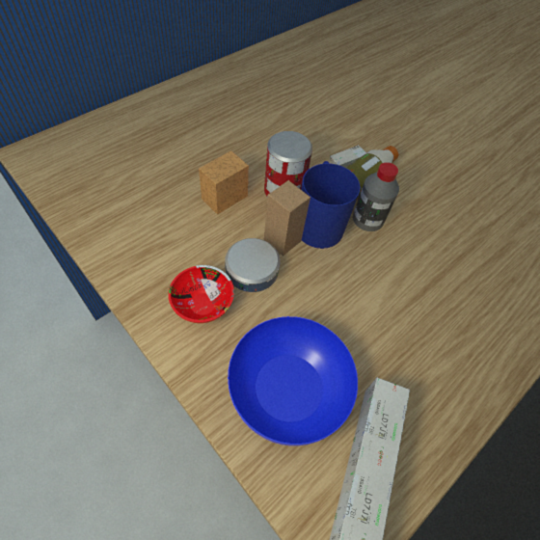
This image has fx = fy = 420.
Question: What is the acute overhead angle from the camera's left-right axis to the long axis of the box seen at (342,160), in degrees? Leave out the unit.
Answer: 31

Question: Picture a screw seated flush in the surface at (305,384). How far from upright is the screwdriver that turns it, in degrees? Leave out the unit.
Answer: 0

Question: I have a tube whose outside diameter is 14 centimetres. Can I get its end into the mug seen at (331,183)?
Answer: No.

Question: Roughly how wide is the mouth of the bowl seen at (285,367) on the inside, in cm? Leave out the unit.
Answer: 16

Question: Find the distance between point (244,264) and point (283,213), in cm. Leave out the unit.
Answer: 10

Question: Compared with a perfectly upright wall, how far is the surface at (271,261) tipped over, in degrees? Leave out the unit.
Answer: 89

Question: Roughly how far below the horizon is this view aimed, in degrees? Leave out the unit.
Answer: 57

